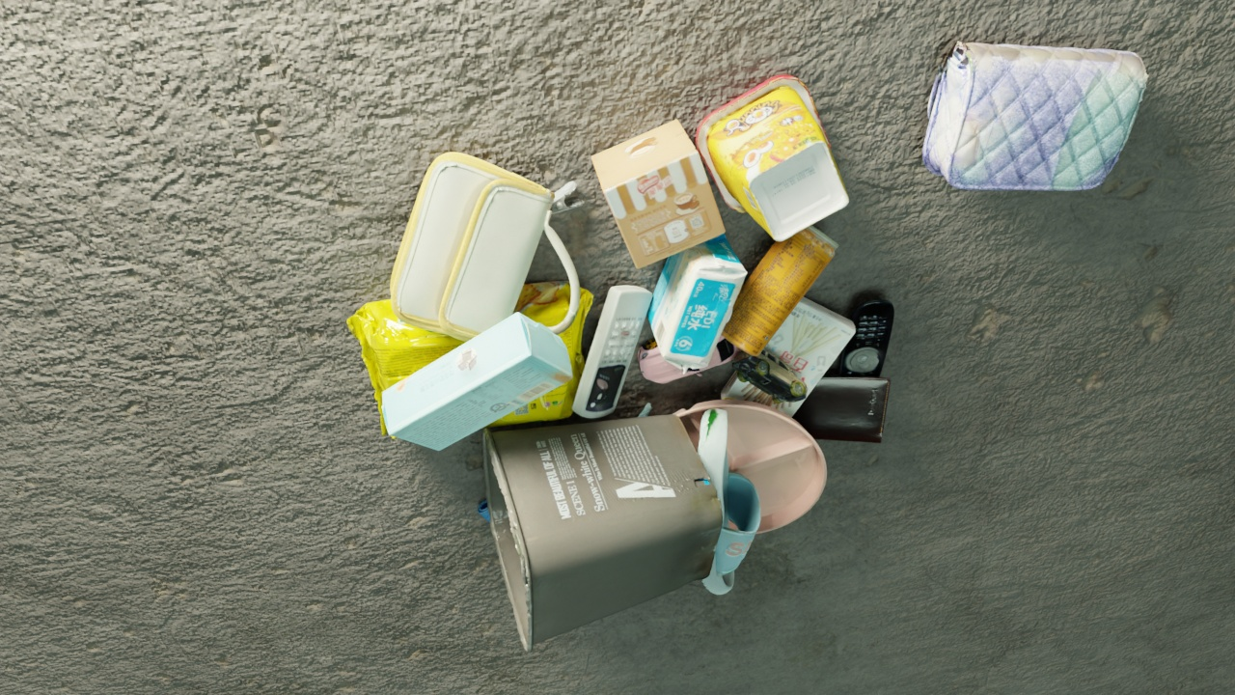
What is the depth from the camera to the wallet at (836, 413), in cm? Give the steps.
Edge pixels: (792, 416), (885, 416)
True span across the line of sight ≈ 11.2 cm
Span in the image = 885 - 792 = 93 px
Focal length ≈ 890 px
Depth = focal length × true span / span in the image = 890 × 11.2 / 93 = 107.2 cm
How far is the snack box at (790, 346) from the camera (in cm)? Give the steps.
Edge pixels: (720, 396), (853, 322)
True span across the line of sight ≈ 17.4 cm
Span in the image = √((853 - 720)² + (396 - 322)²) = 152 px
Depth = focal length × true span / span in the image = 890 × 17.4 / 152 = 101.9 cm
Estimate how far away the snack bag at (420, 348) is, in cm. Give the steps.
Edge pixels: (347, 328), (593, 303)
True span across the line of sight ≈ 26.1 cm
Span in the image = √((593 - 347)² + (328 - 303)²) = 247 px
Depth = focal length × true span / span in the image = 890 × 26.1 / 247 = 94.0 cm
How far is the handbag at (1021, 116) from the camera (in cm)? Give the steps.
Edge pixels: (927, 112), (1133, 123)
True span across the line of sight ≈ 20.2 cm
Span in the image = √((1133 - 927)² + (123 - 112)²) = 206 px
Depth = focal length × true span / span in the image = 890 × 20.2 / 206 = 87.3 cm
